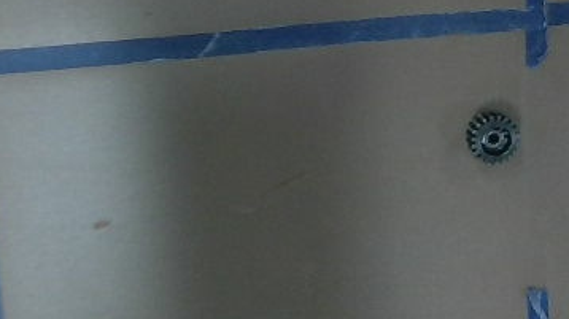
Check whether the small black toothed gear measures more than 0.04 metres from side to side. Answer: no
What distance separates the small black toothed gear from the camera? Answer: 0.321 metres
